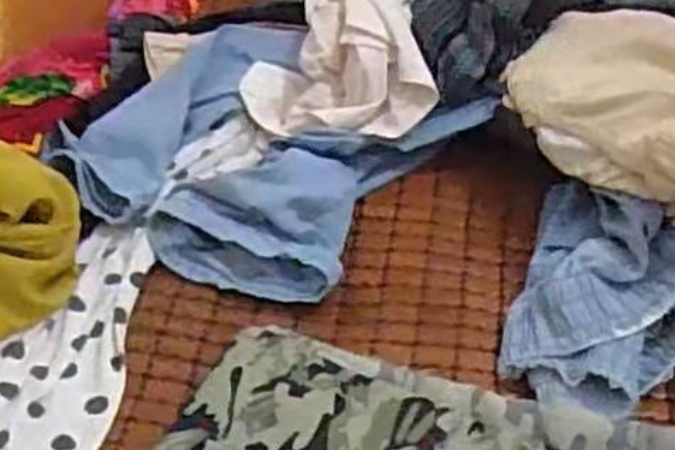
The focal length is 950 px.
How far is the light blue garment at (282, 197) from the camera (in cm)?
73.1
